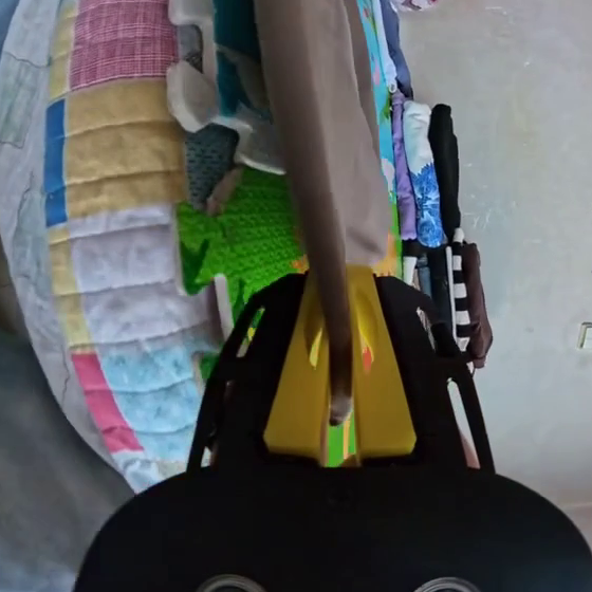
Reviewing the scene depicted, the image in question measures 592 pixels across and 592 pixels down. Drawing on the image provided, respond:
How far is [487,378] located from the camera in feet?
3.669

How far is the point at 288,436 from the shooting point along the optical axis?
65 mm

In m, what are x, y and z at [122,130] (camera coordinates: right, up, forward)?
(-0.113, 0.099, 0.153)

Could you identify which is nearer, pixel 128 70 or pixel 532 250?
pixel 128 70

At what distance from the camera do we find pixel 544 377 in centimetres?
96.7

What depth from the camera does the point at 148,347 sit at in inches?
7.11

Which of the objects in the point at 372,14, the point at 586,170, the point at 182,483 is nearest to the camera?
the point at 182,483

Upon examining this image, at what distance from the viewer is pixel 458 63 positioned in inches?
31.68

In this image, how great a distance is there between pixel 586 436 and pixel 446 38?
75.12 inches

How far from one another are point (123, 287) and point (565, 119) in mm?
1364

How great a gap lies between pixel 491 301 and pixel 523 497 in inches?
48.82

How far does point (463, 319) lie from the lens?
0.736 m

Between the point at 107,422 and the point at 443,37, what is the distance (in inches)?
56.18

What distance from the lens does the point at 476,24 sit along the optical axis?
70.0cm

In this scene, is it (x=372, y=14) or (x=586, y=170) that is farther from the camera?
(x=586, y=170)

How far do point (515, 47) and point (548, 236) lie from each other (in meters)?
0.770

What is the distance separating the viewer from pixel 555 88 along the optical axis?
0.650 metres

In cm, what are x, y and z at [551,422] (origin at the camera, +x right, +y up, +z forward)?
(114.9, -62.8, 98.4)

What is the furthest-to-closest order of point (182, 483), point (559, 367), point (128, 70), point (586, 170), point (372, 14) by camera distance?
1. point (559, 367)
2. point (586, 170)
3. point (372, 14)
4. point (128, 70)
5. point (182, 483)

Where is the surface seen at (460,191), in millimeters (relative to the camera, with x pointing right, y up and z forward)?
(624, 396, 977)

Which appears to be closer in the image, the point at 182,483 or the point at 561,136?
the point at 182,483

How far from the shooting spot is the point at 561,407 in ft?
3.103

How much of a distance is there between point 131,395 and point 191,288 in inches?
3.34
